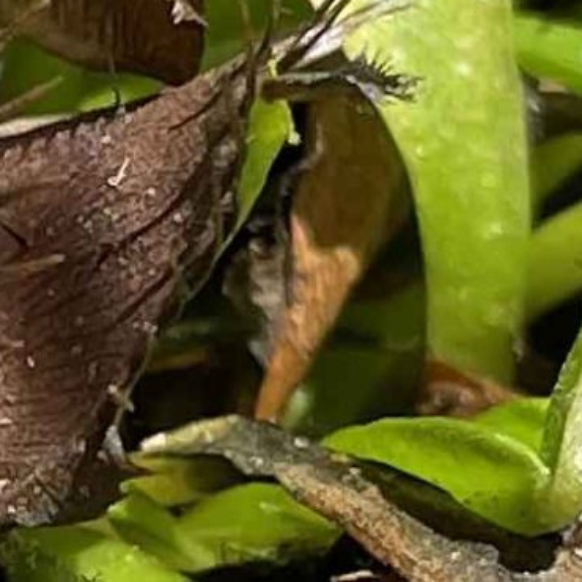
how far is the dead dried leaf at (x=332, y=235) from the curled dry leaf at (x=25, y=221) in real life
A rough figure will do.
Answer: 0.02 m
Could you estimate how far the dead dried leaf at (x=332, y=235) is from the camera?
1) 0.26 m
2) 0.12 m
3) 0.06 m
Answer: 2
